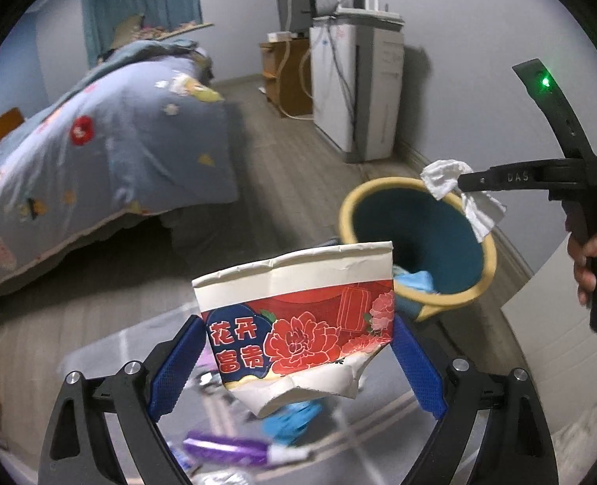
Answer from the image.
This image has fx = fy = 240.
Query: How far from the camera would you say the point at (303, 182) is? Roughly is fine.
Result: 857 millimetres
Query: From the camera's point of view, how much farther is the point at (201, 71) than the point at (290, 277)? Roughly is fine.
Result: 636 millimetres
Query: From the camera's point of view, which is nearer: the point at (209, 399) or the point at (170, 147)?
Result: the point at (209, 399)
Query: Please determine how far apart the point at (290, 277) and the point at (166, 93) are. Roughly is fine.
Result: 505 millimetres
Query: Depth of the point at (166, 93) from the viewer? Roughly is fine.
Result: 379 millimetres
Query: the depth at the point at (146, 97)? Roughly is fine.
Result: 367 millimetres
